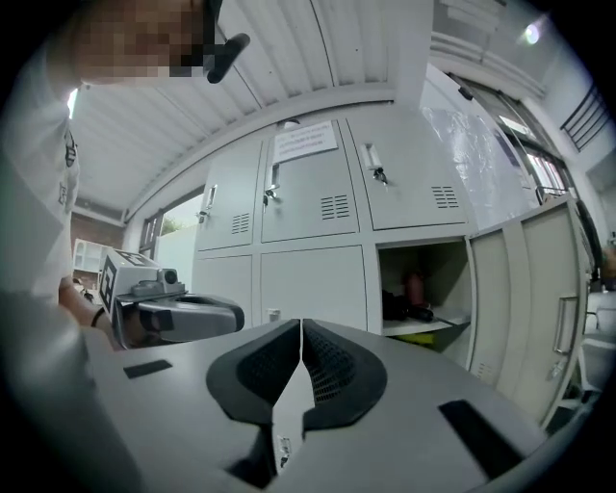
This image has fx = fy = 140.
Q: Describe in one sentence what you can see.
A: A wide-angle view past a black-tipped gripper shows a bank of light grey lockers with one lower door open and a few items inside, while a person on the left stands beside another handheld device.
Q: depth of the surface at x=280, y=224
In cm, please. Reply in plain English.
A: That's 39.2 cm.
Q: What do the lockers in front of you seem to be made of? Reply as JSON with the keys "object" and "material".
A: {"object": "lockers", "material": "metal"}
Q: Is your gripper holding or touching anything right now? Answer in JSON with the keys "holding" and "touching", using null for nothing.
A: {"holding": null, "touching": null}
